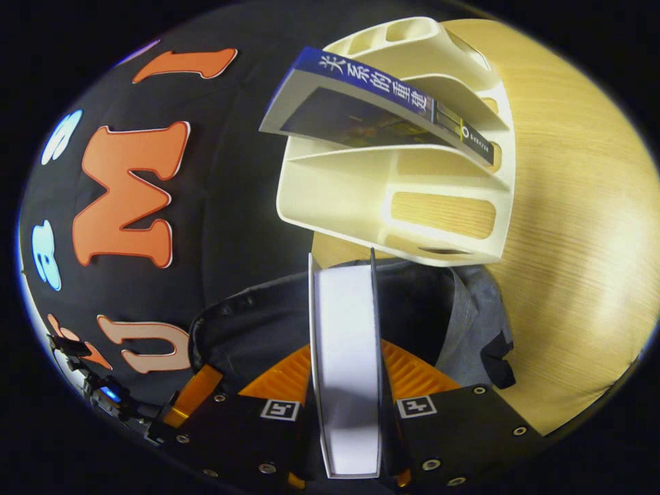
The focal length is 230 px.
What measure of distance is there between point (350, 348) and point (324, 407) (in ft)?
0.14

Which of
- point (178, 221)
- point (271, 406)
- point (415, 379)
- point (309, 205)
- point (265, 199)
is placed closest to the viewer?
point (271, 406)

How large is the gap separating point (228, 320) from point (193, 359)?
7.0 cm

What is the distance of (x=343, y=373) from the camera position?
0.10 m

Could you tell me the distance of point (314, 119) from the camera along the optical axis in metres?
0.18

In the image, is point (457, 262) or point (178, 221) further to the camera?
point (178, 221)

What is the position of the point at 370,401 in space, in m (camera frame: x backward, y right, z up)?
(-0.086, 0.020, -0.090)

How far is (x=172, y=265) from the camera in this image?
0.44m

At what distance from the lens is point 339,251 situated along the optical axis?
506mm

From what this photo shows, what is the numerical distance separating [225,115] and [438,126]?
1.656 ft

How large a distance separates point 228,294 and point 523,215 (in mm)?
629

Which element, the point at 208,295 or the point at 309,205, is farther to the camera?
the point at 208,295

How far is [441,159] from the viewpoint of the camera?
155mm

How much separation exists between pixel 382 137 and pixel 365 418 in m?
0.28

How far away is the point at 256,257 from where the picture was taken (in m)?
0.58

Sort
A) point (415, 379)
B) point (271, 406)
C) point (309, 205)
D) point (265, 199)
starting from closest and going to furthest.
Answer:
1. point (271, 406)
2. point (415, 379)
3. point (309, 205)
4. point (265, 199)

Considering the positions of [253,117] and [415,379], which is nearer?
[415,379]

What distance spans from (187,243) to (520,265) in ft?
2.01

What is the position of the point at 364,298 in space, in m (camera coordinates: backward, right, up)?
(-0.112, 0.018, -0.031)

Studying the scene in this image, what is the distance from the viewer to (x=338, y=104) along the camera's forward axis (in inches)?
5.57

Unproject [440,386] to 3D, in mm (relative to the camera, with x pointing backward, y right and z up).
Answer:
(-74, 51, -74)

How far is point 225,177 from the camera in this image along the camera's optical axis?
46.7cm

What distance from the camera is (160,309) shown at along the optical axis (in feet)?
1.35
